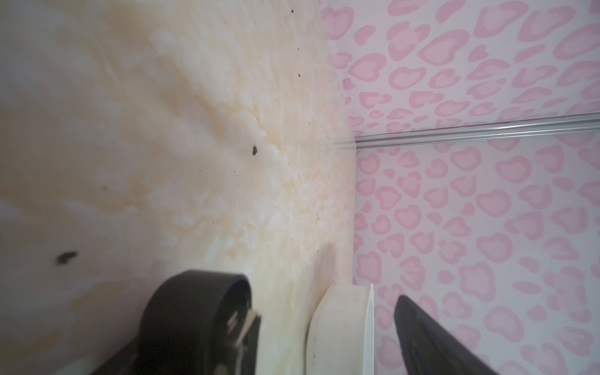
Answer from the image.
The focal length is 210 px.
**Question:** Tell me the distance from the viewpoint to the spot at pixel (x=92, y=281).
Options: 1.6 centimeters | 2.6 centimeters | 6.6 centimeters | 4.1 centimeters
**Answer:** 6.6 centimeters

**Question:** is the spot at pixel (x=146, y=130) closer than 4 centimeters to the camera
Options: No | Yes
**Answer:** No

**Question:** Would the spot at pixel (x=107, y=169) be more than 4 centimeters from the camera in this shot?
Options: No | Yes
**Answer:** Yes

**Question:** What's the straight distance from the spot at pixel (x=107, y=169) over to the spot at pixel (x=87, y=176)? In cm, please.
**Answer:** 0.6 centimeters

**Question:** How far from the spot at pixel (x=486, y=357) is the spot at pixel (x=69, y=119)?
Options: 80.8 centimeters | 20.3 centimeters | 40.5 centimeters
**Answer:** 80.8 centimeters

